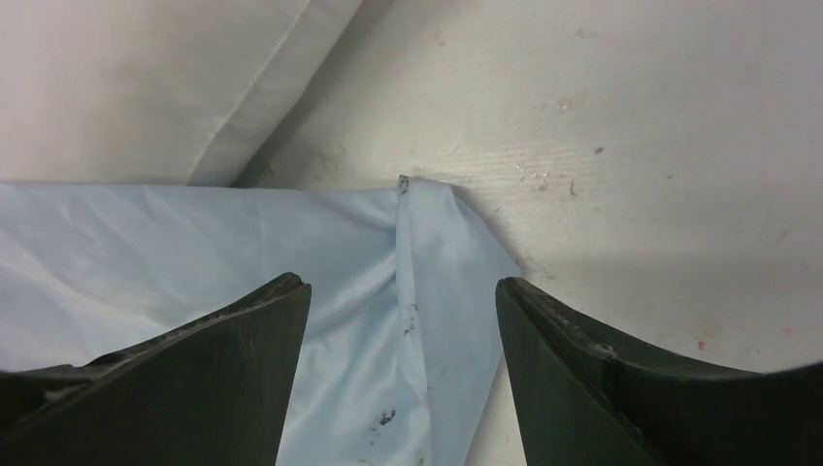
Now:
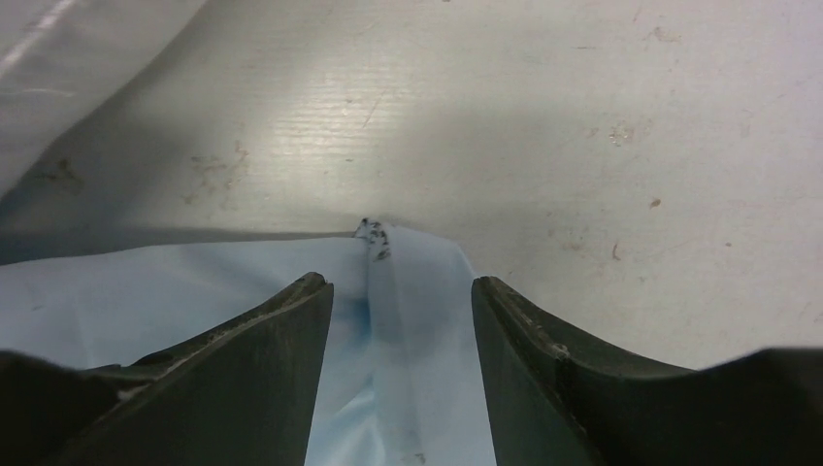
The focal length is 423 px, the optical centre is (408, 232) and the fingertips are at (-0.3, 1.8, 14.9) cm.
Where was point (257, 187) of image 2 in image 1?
[349, 166]
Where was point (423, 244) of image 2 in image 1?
[430, 192]
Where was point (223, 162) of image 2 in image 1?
[334, 155]
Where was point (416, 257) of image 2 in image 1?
[425, 201]
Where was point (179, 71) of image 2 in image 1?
[317, 109]
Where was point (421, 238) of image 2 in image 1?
[429, 188]
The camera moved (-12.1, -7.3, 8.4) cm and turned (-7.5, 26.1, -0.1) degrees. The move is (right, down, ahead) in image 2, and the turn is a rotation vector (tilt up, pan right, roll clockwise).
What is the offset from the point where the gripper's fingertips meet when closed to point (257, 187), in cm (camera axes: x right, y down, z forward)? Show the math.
In image 1: (349, 166)
Lens distortion: small
Corrected for the turn = (349, 166) rotated by (7.5, -26.1, 0.1) degrees = (116, 87)
Parallax in x = 116 − 257 = -141 px
Pixels from centre = 116 − 408 = -292 px
Depth = (focal length × move right − pixels from centre × move ahead) ÷ parallax = (423 × (-12.1) − (-292) × 8.4) ÷ (-141) = (-5118.3 − (-2452.8)) ÷ (-141) = -2665.5 ÷ (-141) = 18.9 cm
Right of the camera = (x − centre x) × depth ÷ focal length = (257 − 408) × 18.9 ÷ 423 = -6.7 cm
Down from the camera = (y − centre y) × depth ÷ focal length = (187 − 232) × 18.9 ÷ 423 = -2.0 cm
From the fingertips = (right, down, depth) − fingertips = (-6.7, -2.0, 18.9) − (-0.3, 1.8, 14.9) = (-6.4, -3.8, 4.0) cm
If I closed now, would that point be between the fingertips? no
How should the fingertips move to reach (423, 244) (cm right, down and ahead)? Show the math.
In image 1: (430, 192)
Lens distortion: small
Corrected for the turn = (430, 192) rotated by (7.5, -26.1, 0.1) degrees = (225, 128)
Parallax in x = 225 − 423 = -198 px
Pixels from centre = 225 − 408 = -183 px
Depth = (focal length × move right − pixels from centre × move ahead) ÷ parallax = (423 × (-12.1) − (-183) × 8.4) ÷ (-198) = (-5118.3 − (-1537.2)) ÷ (-198) = -3581.1 ÷ (-198) = 18.1 cm
Right of the camera = (x − centre x) × depth ÷ focal length = (423 − 408) × 18.1 ÷ 423 = 0.6 cm
Down from the camera = (y − centre y) × depth ÷ focal length = (244 − 232) × 18.1 ÷ 423 = 0.5 cm
From the fingertips = (right, down, depth) − fingertips = (0.6, 0.5, 18.1) − (-0.3, 1.8, 14.9) = (0.9, -1.3, 3.2) cm
If I closed now, would that point be between the fingertips? no
